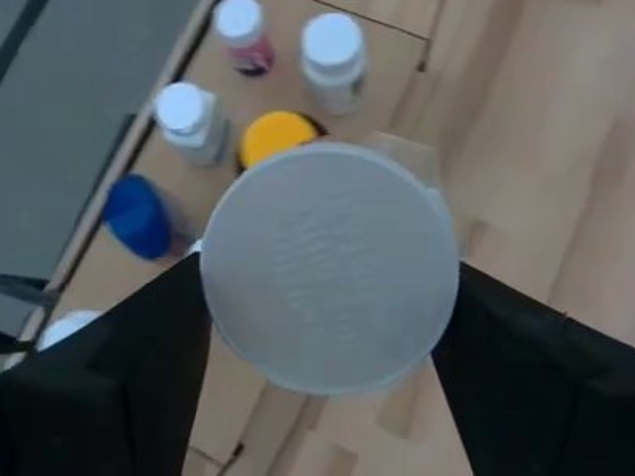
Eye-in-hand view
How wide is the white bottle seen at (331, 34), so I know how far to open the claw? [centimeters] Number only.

4.9

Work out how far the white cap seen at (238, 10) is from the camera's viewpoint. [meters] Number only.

0.416

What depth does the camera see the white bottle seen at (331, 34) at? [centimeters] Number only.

38.2

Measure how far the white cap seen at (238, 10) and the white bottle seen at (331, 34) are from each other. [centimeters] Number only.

8.4

